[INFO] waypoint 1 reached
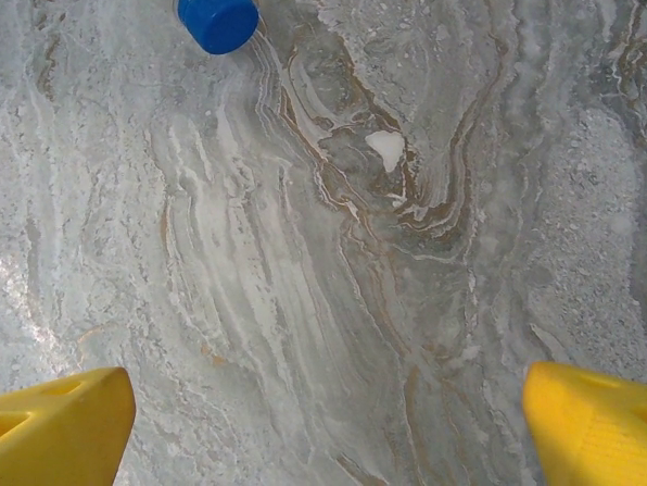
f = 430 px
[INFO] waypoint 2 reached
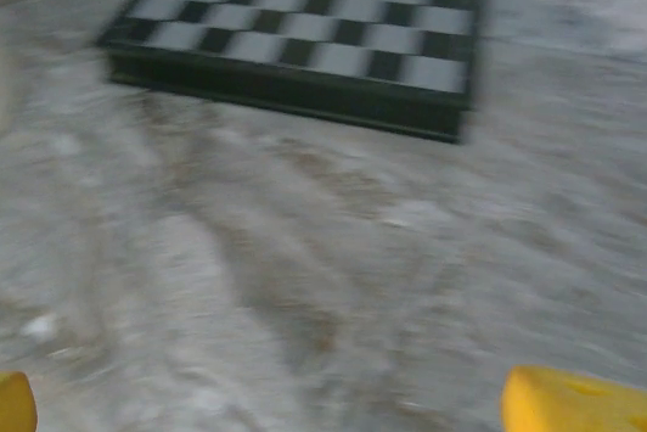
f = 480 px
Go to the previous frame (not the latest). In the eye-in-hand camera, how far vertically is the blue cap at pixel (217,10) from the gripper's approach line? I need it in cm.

Roughly 7.8 centimetres up.

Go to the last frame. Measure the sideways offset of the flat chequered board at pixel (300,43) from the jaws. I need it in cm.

Estimate: 3.3 centimetres to the right.

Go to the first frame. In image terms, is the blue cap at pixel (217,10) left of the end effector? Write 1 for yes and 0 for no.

1

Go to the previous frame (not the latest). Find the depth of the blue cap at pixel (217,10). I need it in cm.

Maybe 17.0 centimetres.

